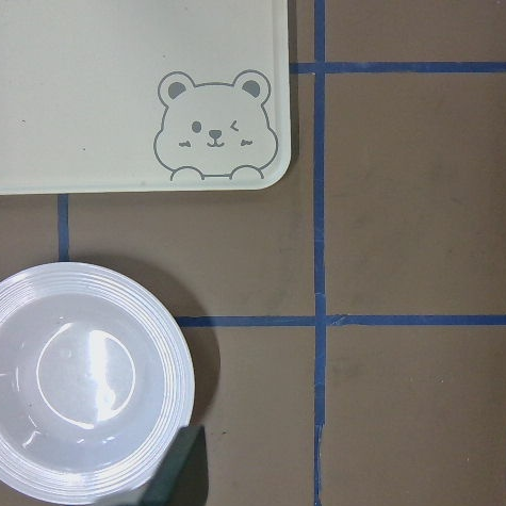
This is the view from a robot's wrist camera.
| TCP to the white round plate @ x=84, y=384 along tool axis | 12.1 inches. |
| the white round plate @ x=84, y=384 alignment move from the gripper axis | 9.3 inches left / 3.7 inches down. |
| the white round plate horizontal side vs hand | Left. |
